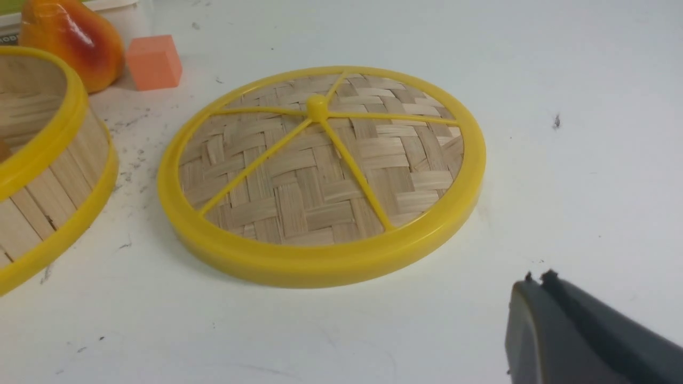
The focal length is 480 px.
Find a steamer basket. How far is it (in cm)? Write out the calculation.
Position in the image: (321, 171)
Endpoints: (161, 200), (484, 154)
Size in pixels = √((484 − 161)² + (200 − 154)²) = 326 px
Physical size ≈ 21.1 cm
Distance = focal length × physical size ÷ size in pixels = 480 × 21.1 ÷ 326 = 31.1 cm
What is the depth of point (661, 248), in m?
0.274
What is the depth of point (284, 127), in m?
0.328
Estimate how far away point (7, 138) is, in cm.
35.8
